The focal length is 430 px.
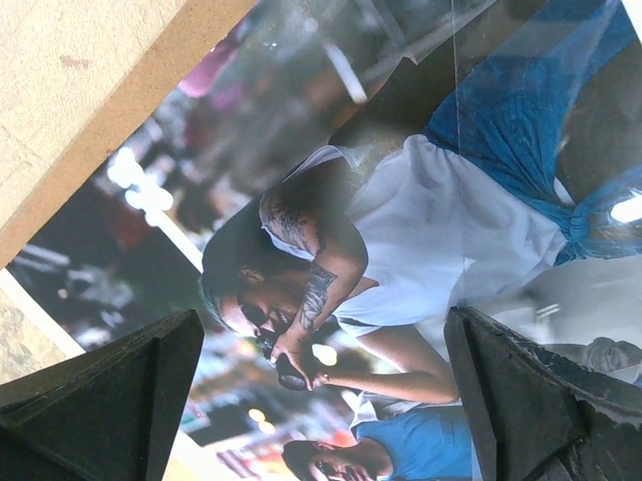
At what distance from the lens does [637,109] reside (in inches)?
4.09

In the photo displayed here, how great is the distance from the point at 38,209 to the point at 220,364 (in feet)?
0.36

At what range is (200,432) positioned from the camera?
0.25m

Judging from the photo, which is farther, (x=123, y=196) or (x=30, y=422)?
(x=123, y=196)

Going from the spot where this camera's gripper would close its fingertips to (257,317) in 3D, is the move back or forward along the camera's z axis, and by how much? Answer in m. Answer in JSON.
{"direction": "forward", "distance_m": 0.036}

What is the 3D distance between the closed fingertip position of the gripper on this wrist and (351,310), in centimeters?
1.9

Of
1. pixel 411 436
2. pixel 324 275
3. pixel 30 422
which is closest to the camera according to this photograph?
pixel 30 422

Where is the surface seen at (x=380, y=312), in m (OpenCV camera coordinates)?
(0.023, 0.027, 0.160)

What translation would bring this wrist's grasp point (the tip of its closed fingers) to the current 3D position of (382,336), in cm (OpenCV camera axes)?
(2.2, 1.1, 1.7)

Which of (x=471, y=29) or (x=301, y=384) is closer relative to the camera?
(x=471, y=29)

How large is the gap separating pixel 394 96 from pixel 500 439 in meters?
0.10

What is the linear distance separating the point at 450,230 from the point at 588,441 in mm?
77

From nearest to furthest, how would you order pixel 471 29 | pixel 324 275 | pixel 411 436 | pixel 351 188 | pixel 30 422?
pixel 30 422 → pixel 471 29 → pixel 351 188 → pixel 324 275 → pixel 411 436

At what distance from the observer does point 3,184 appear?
0.20 metres

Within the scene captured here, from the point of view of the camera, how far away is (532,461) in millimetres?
86

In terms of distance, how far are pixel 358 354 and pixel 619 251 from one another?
10.0 centimetres

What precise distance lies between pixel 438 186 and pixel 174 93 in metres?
0.09

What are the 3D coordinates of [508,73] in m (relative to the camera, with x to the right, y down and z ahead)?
(0.049, -0.043, 0.109)

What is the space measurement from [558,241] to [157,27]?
0.462ft

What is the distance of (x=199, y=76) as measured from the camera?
5.52 inches

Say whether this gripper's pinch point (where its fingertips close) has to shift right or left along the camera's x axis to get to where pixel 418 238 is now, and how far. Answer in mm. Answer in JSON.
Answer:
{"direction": "right", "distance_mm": 30}

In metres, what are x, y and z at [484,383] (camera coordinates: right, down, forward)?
(0.045, 0.039, 0.115)

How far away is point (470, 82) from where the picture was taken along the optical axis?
0.11m

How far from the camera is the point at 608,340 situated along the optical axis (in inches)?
5.23

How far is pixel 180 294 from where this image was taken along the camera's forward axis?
19.4 centimetres

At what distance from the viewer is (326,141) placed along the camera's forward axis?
0.14 meters

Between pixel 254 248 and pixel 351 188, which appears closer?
pixel 351 188
